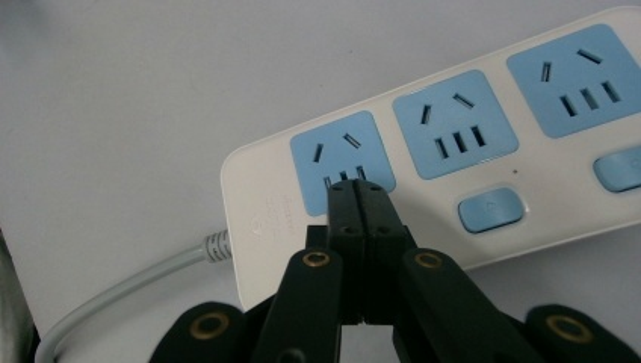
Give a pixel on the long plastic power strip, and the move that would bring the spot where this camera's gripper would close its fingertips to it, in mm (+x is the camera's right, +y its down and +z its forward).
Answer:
(484, 174), offset (45, -9, -5)

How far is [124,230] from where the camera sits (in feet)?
0.586

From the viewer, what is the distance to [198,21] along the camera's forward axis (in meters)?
0.206

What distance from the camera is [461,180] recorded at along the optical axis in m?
0.109

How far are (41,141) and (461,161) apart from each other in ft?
0.846

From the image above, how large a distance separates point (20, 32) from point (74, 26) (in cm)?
5.8

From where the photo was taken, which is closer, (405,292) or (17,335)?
(405,292)

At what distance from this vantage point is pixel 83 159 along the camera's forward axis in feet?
0.664

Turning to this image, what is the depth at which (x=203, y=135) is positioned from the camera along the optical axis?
0.594 feet

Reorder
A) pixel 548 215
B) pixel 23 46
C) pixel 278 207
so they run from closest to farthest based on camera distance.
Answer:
1. pixel 548 215
2. pixel 278 207
3. pixel 23 46

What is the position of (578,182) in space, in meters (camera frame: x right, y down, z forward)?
(0.079, 0.000, 0.100)

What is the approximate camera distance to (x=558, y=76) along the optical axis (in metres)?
0.110

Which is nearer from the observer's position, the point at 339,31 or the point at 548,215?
the point at 548,215

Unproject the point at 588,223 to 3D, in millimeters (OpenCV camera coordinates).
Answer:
(80, 12, 97)

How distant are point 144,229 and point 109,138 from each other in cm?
6.8

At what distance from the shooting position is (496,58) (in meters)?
0.117

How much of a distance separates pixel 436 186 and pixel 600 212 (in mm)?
47

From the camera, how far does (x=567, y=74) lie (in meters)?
0.109
